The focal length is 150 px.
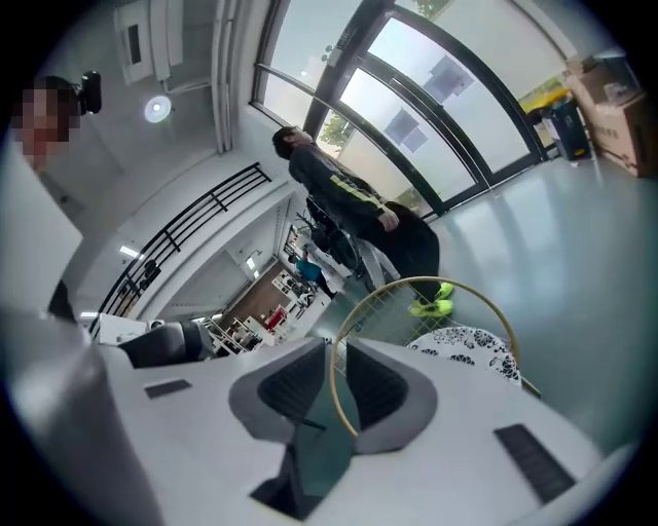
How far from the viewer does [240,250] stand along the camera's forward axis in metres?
4.00

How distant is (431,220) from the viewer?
223.6 centimetres

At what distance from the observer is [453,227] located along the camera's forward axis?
162.5 centimetres

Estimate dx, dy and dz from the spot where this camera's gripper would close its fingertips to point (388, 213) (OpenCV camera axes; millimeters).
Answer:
(246, -269, 539)

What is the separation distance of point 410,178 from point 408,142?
19.98 inches

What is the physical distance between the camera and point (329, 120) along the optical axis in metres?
2.04

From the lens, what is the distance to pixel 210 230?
8.042 feet

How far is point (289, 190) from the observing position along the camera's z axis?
10.786 feet

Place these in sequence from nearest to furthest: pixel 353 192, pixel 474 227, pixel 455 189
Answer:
1. pixel 353 192
2. pixel 474 227
3. pixel 455 189

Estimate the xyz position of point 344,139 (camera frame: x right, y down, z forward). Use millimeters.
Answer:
(186, -2037, 2175)

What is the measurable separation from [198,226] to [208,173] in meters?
1.50

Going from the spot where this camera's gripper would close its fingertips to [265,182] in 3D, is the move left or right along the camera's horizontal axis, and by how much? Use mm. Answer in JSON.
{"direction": "left", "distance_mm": 1653}

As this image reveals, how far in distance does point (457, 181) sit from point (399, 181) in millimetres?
863

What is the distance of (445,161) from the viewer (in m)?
1.55

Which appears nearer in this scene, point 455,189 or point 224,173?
point 455,189

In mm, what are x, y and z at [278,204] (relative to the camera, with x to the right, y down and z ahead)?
(-1243, -1284, 3256)

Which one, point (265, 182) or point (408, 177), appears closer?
point (408, 177)

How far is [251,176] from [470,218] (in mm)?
4379

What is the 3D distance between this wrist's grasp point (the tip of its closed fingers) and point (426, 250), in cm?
86.2

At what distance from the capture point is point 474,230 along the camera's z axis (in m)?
1.28

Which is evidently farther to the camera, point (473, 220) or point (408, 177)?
point (408, 177)

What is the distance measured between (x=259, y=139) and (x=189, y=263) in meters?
2.98

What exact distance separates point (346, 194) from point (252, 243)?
181.76 inches

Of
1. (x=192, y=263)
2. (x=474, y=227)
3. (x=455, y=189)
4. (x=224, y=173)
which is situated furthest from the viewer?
(x=224, y=173)

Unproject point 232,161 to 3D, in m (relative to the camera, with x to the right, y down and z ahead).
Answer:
(-2.614, -2.609, 3.205)

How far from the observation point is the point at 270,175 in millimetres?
3440
